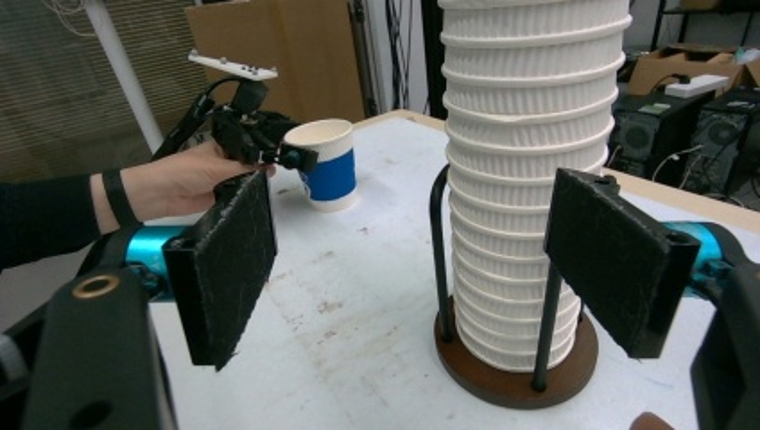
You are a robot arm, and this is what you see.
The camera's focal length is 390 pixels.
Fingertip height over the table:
16cm.
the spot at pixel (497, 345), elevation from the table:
3cm.
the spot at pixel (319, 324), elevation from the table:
0cm.
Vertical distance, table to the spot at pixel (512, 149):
16cm.
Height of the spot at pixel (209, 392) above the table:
0cm.
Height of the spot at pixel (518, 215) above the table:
12cm.
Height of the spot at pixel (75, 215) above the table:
7cm.
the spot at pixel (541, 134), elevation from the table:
16cm.
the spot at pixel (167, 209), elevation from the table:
5cm.
